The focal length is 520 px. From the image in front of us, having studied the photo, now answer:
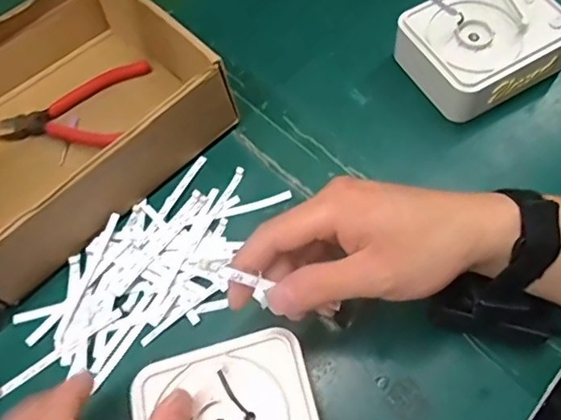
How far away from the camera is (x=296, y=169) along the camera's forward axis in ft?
1.346

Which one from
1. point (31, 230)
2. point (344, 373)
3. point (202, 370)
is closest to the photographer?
point (202, 370)

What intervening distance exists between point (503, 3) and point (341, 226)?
264 millimetres

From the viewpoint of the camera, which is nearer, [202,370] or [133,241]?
[202,370]

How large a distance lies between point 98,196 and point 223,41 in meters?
0.492

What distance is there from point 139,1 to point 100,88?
9.0 cm

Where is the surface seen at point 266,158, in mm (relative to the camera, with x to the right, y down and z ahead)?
(-10, -42, 417)

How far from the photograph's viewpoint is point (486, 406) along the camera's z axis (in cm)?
32.3

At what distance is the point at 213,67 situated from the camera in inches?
14.59

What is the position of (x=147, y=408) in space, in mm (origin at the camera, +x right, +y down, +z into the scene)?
(-71, 107, 305)

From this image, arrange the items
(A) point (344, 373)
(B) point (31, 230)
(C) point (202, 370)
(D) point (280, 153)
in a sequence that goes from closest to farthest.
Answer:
(C) point (202, 370)
(A) point (344, 373)
(B) point (31, 230)
(D) point (280, 153)

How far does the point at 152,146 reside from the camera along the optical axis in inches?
16.05

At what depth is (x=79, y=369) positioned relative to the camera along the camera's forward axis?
1.188 ft

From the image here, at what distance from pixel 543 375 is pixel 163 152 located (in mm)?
310

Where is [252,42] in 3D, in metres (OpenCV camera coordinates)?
(-0.041, -0.266, 0.817)

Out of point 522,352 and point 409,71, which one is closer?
point 522,352

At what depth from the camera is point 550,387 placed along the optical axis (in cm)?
32.5

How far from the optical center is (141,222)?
1.303 feet

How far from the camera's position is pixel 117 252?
0.384 meters

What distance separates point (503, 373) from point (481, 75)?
21.2 cm

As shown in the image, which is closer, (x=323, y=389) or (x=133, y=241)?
(x=323, y=389)

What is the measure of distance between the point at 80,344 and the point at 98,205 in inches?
3.71

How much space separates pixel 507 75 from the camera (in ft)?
1.256
